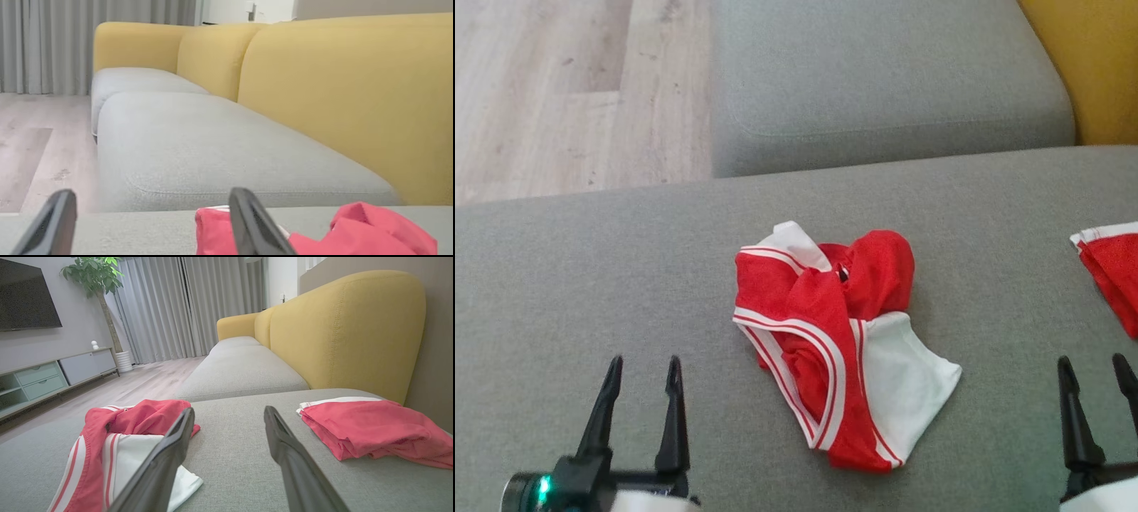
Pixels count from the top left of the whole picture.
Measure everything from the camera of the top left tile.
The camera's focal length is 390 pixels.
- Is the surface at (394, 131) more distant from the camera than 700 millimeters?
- yes
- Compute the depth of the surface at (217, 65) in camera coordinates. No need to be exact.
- approx. 203 centimeters
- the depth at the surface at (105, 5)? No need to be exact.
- approx. 347 centimeters
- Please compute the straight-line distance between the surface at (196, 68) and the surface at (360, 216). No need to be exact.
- approx. 210 centimeters
